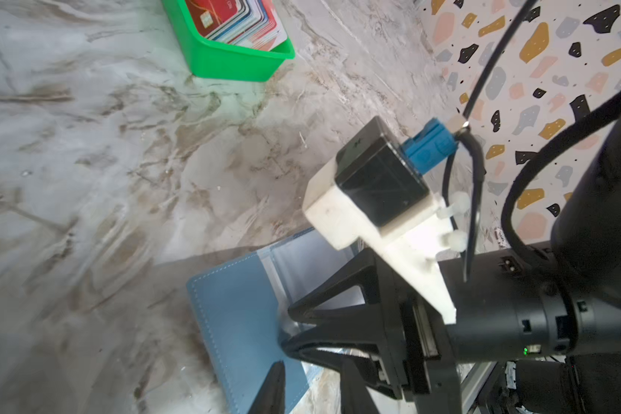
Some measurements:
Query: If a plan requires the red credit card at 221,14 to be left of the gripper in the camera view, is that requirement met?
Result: yes
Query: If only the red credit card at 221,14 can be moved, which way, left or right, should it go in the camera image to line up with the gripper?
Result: right
